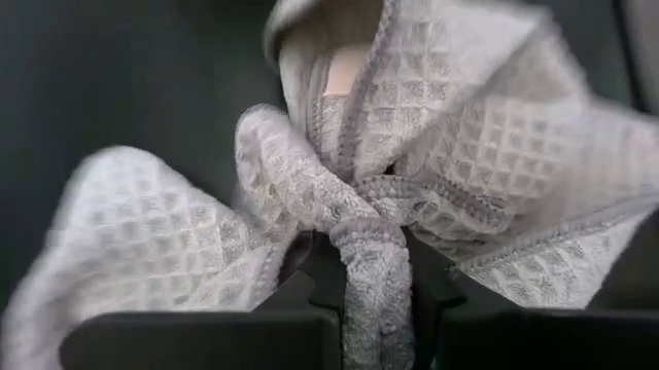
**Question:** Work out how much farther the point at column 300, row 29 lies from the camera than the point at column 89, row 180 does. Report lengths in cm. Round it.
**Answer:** My estimate is 2 cm.

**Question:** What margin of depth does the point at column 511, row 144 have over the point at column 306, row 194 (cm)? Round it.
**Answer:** Close to 3 cm.

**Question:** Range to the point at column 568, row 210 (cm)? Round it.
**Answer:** It's 12 cm away.

